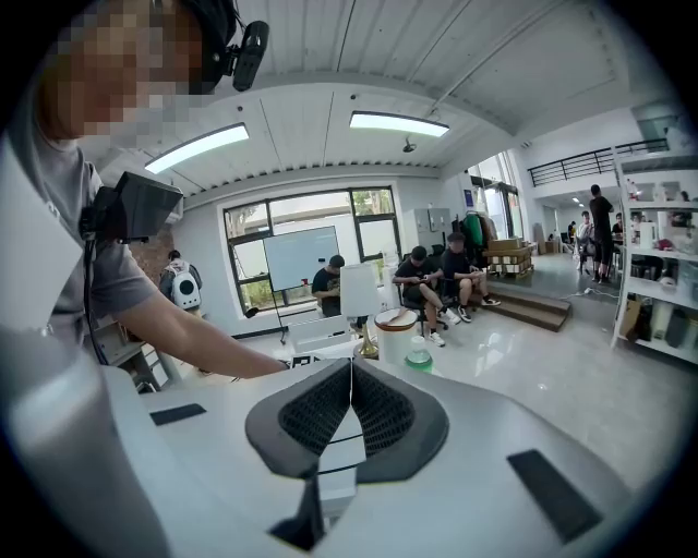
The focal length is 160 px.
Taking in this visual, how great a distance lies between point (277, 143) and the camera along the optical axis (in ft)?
5.82

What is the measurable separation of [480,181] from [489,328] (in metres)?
4.68

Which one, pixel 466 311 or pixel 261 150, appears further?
pixel 466 311

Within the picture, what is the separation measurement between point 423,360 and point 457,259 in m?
2.26

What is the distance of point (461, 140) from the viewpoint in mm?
2023

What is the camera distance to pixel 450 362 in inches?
60.07

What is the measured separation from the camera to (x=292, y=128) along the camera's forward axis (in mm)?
1559

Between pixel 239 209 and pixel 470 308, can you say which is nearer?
pixel 470 308

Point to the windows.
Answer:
(371, 222)

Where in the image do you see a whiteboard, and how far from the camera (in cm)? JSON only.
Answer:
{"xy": [296, 259], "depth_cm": 260.1}

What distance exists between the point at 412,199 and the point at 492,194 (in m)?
3.29

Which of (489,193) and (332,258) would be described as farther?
(489,193)

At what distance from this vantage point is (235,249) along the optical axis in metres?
2.91

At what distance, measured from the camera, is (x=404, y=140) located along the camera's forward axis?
83.38 inches

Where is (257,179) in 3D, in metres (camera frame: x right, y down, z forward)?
(-1.644, -1.774, 2.481)

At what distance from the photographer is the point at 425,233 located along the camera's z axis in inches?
113.00

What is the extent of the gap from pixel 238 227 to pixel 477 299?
4.67 metres

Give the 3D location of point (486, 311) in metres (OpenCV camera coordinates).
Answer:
(2.275, 0.549, 2.256)

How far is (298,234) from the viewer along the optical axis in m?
2.57
